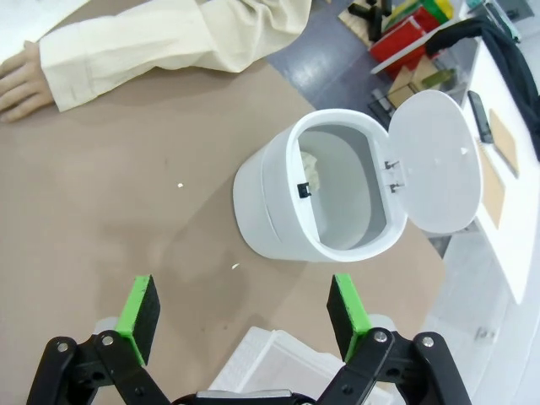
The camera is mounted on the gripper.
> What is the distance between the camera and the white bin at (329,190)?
I'd say 36.8 centimetres.
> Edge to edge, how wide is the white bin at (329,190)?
It's about 13.3 centimetres across.
